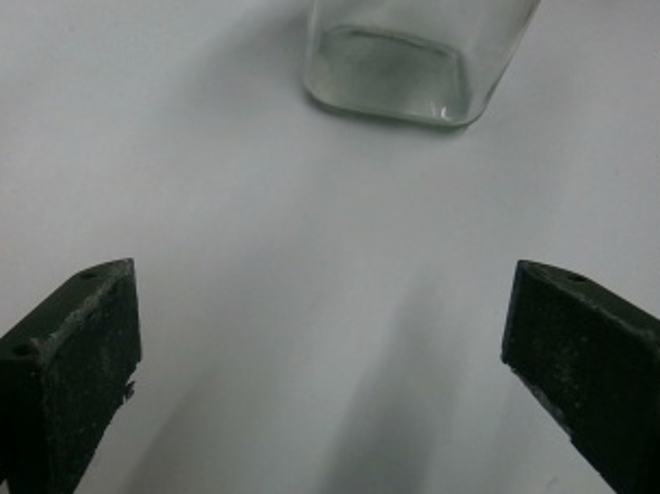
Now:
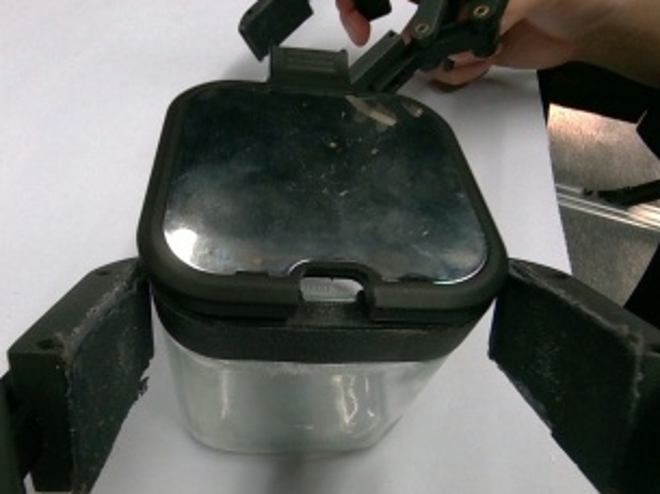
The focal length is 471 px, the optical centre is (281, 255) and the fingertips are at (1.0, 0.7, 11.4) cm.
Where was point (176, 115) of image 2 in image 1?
out of view
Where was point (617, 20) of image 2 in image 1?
out of view
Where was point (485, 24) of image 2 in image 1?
out of view
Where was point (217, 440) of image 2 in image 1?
[327, 95]
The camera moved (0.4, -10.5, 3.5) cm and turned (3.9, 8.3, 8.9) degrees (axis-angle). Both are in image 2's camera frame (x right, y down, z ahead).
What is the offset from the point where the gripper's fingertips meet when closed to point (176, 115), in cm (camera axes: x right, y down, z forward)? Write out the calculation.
In image 1: out of view, so can't triangulate
Depth ≈ 9.8 cm
Right of the camera = (x - centre x) · depth / focal length = (176 - 281) · 9.8 / 471 = -2.2 cm
Down from the camera = (y - centre y) · depth / focal length = (115 - 255) · 9.8 / 471 = -2.9 cm
From the fingertips = (right, down, depth) - fingertips = (-2.2, -2.9, 9.8) - (1.0, 0.7, 11.4) = (-3.2, -3.6, -1.6) cm
Between the fingers? no
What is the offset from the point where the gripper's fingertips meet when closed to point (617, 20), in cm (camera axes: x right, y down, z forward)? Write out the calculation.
In image 1: out of view, so can't triangulate
Depth ≈ 24.4 cm
Right of the camera ≈ 17.6 cm
Down from the camera ≈ -12.3 cm
From the fingertips = (right, down, depth) - fingertips = (17.6, -12.3, 24.4) - (1.0, 0.7, 11.4) = (16.6, -13.0, 13.0) cm
Between the fingers? no
